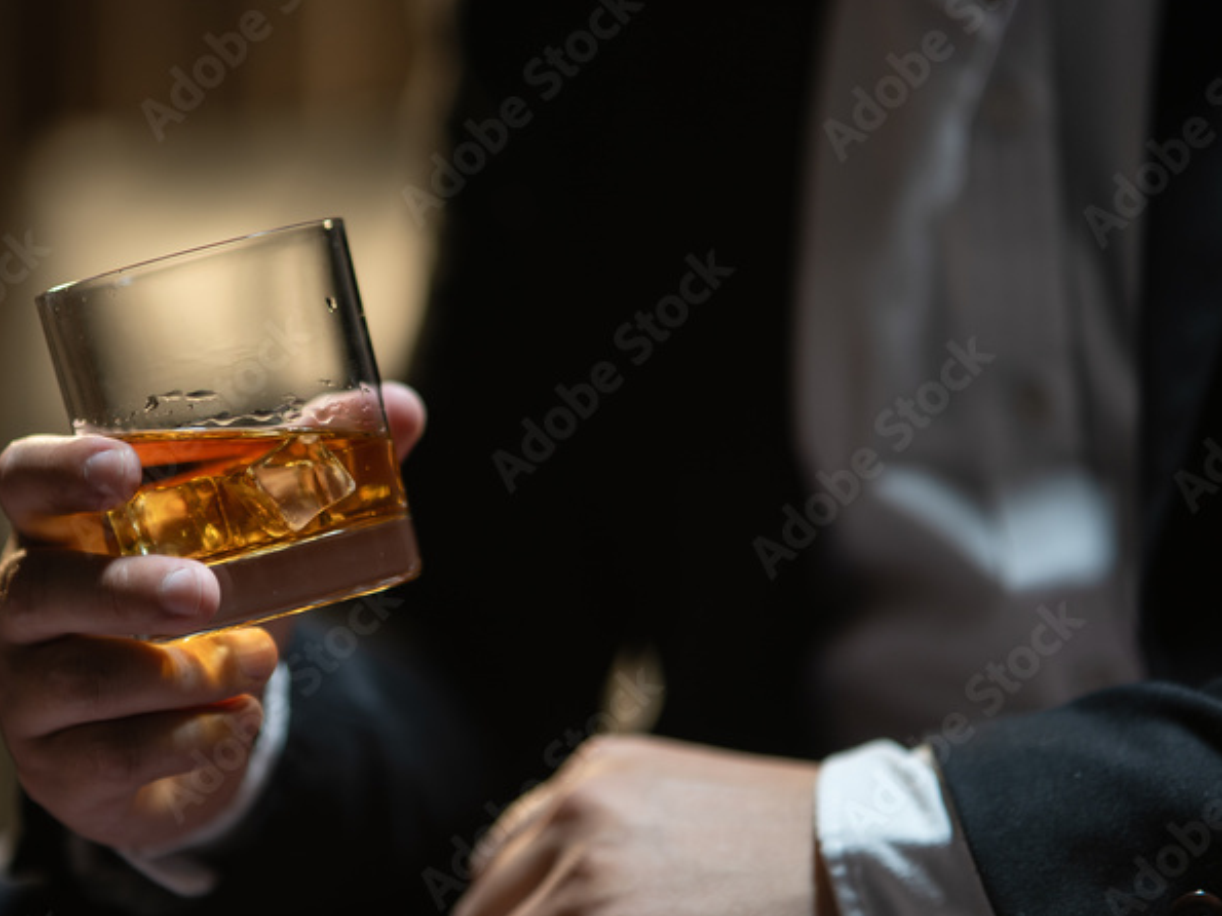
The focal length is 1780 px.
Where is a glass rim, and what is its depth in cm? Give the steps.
Location: (189, 253)
Edge pixels: (42, 294), (341, 220)
Apparent span = sqrt((341 - 42)^2 + (294 - 220)^2) = 308 px
Real span ≈ 8.1 cm
Depth = focal length * real span / apparent span = 1780 * 8.1 / 308 = 46.8 cm
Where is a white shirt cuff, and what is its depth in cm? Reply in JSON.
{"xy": [914, 910], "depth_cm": 46.6}
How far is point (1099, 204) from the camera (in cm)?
61.5
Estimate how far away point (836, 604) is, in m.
0.668
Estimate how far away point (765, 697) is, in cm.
68.0
